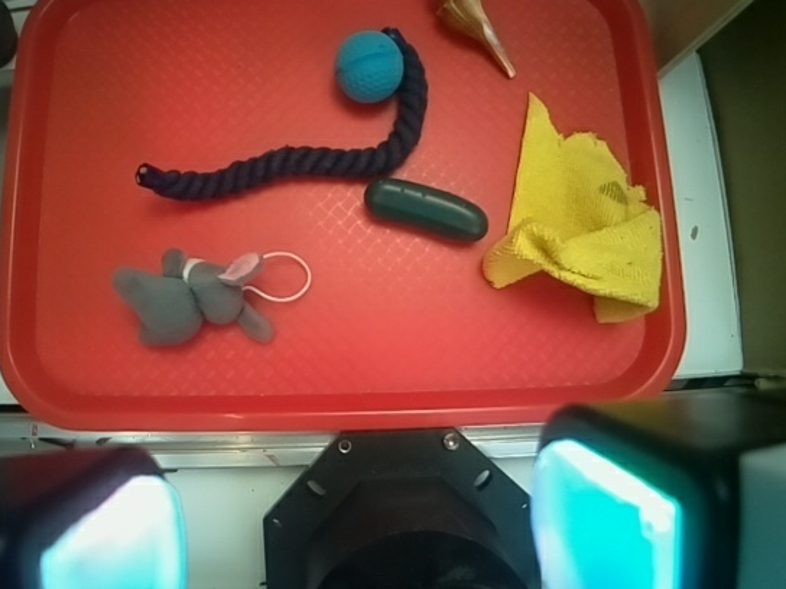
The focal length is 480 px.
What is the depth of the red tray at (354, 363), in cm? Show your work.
Physical span ≈ 40.5 cm
Edges: (4, 195), (670, 185)
Span in the image = √((670 - 4)² + (195 - 185)²) = 666 px
Distance = focal length · physical span / span in the image = 480 · 40.5 / 666 = 29.2 cm
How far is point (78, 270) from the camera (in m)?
0.28
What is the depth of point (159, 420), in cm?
26.7
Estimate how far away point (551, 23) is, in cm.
30.6
